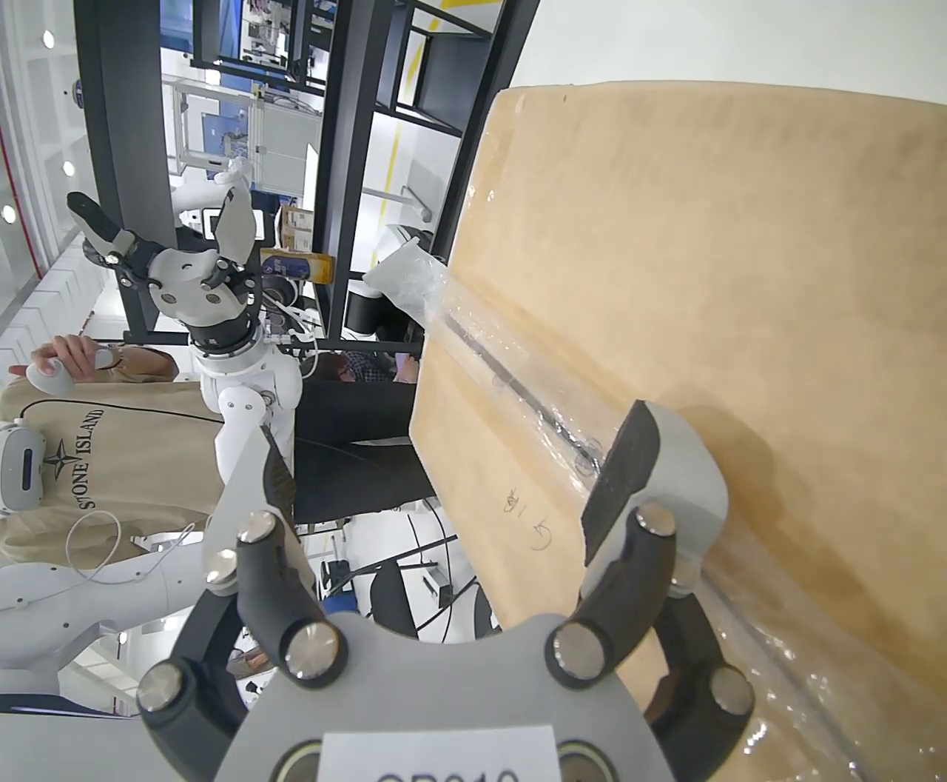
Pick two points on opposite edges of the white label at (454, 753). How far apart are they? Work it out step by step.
True size ≈ 3.2 cm
Edges: (321, 753), (557, 753)
Size in the image = 557 − 321 = 236 px
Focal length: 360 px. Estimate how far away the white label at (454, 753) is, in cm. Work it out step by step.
Depth = focal length × true size / size in the image = 360 × 3.2 / 236 = 4.9 cm
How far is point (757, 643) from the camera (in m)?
0.090
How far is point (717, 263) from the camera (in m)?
0.102
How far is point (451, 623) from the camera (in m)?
1.574
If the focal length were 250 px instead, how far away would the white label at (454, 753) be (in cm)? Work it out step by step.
Depth = focal length × true size / size in the image = 250 × 3.2 / 236 = 3.4 cm
